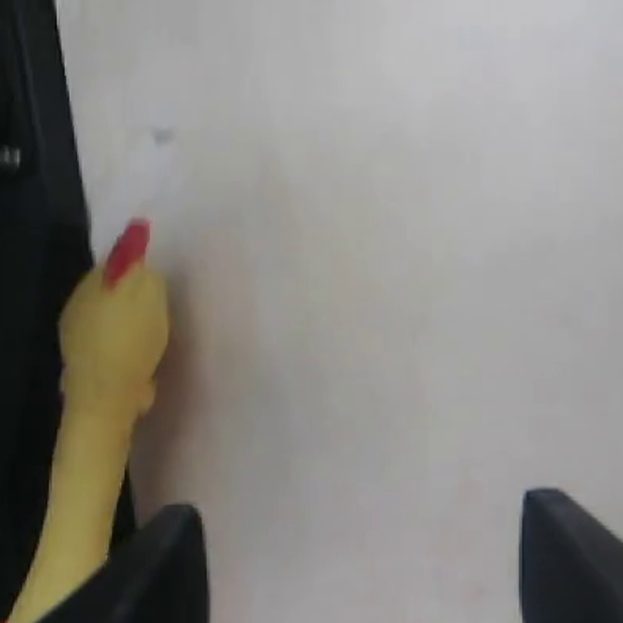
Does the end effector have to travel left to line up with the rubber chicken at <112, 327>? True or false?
true

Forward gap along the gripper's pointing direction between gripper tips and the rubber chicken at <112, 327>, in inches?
6.0 inches

